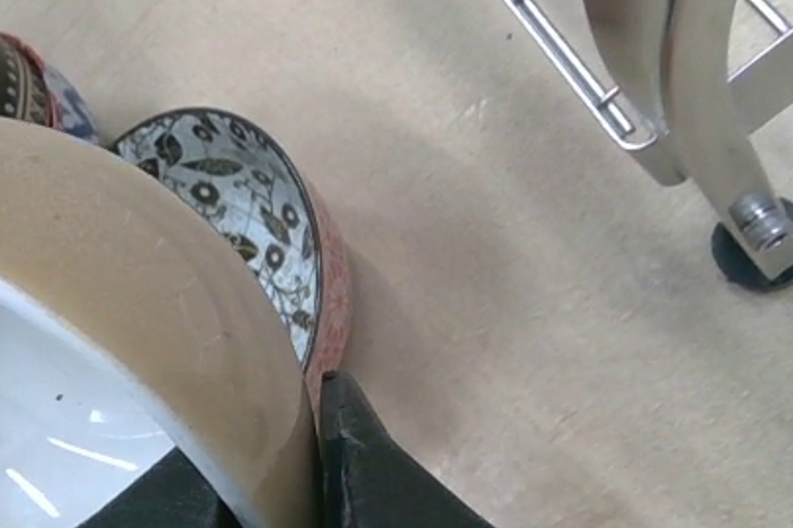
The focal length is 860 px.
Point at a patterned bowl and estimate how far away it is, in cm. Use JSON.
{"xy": [203, 148], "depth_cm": 27.3}
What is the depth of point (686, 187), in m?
0.227
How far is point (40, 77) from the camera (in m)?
0.305
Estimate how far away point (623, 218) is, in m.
0.236
